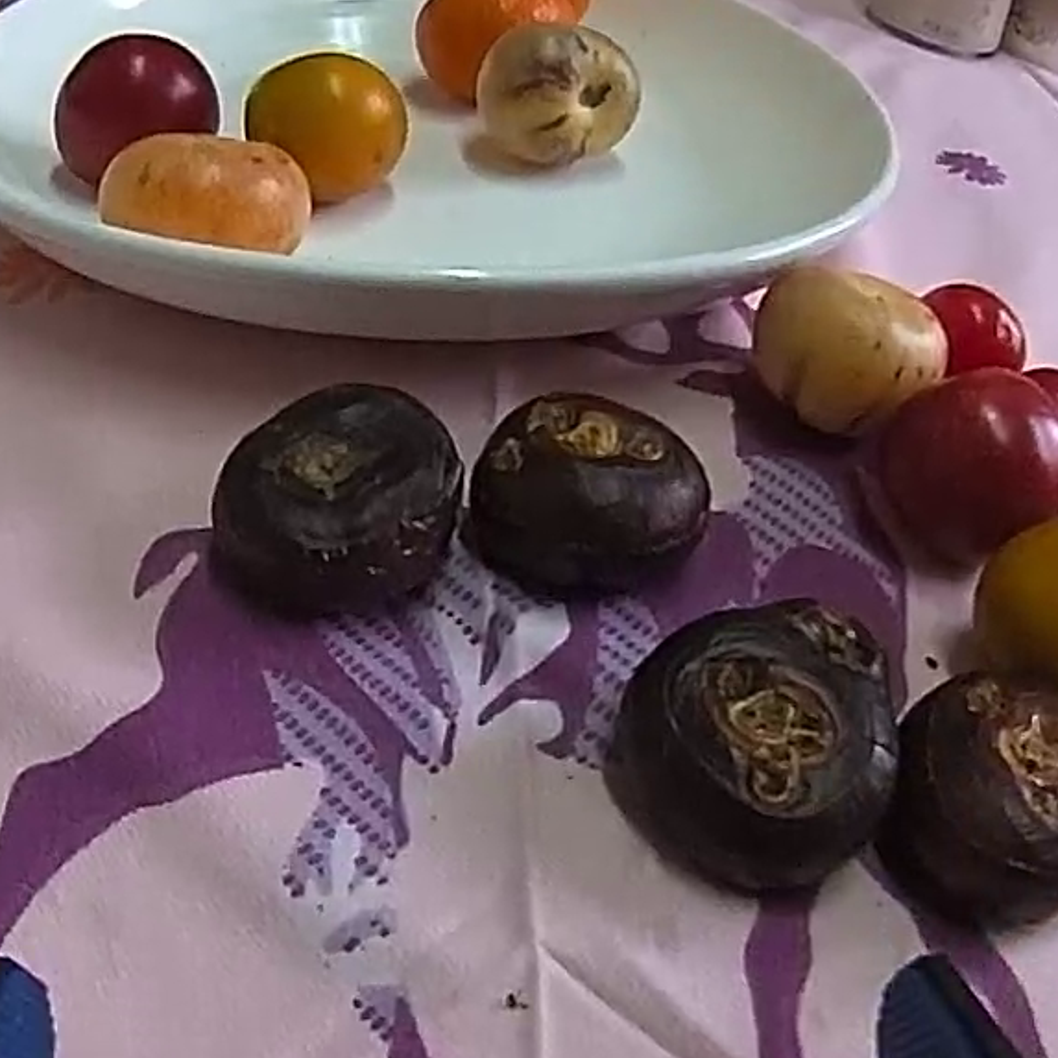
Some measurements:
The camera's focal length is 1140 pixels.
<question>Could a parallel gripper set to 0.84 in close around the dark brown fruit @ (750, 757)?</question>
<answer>No.</answer>
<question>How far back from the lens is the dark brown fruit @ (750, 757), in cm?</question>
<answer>It's 15.6 cm away.</answer>
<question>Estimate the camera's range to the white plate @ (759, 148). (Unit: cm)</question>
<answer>About 29.2 cm.</answer>
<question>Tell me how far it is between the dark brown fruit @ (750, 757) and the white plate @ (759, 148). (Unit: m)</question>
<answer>That's roughly 0.215 m.</answer>
